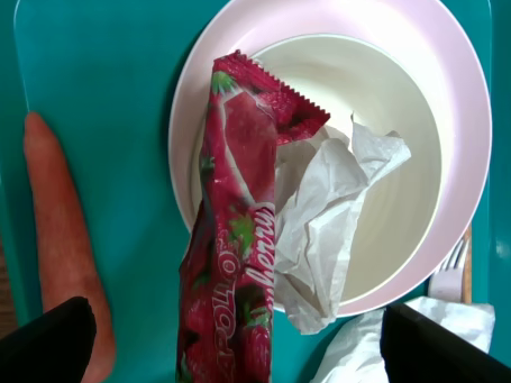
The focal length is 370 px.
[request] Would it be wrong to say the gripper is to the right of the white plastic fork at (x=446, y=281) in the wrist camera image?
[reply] Yes
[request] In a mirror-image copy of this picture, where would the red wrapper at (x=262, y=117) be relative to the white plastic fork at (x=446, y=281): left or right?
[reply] Right
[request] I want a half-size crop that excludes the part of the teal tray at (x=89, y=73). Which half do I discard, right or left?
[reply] Left
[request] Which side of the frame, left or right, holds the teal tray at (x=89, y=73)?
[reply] Left
